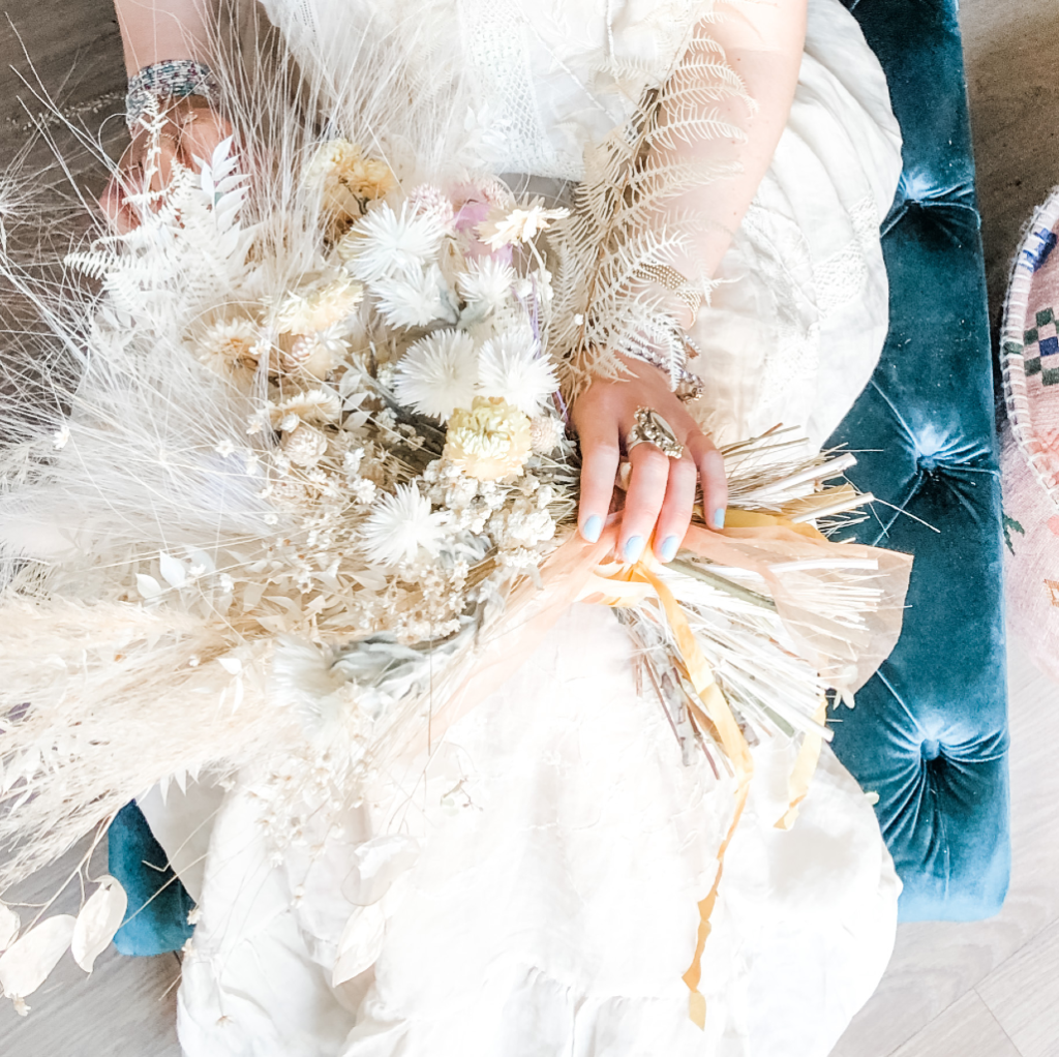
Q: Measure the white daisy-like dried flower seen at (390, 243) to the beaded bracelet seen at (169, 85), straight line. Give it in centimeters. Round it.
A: 41 cm.
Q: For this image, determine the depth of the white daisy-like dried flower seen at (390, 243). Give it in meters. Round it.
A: 0.65 m.
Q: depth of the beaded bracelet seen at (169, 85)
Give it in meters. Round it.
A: 0.93 m.
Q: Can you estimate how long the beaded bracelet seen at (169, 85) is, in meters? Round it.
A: 0.08 m.
